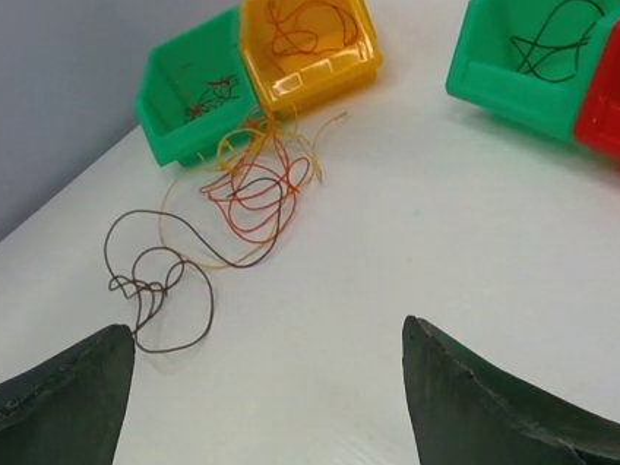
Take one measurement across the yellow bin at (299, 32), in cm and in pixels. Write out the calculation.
Real size ≈ 12.2 cm
Edges: (245, 65), (367, 11)
Size in pixels = √((367 − 245)² + (65 − 11)²) = 133 px
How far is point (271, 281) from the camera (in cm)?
42.5
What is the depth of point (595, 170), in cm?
35.9
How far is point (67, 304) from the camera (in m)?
0.53
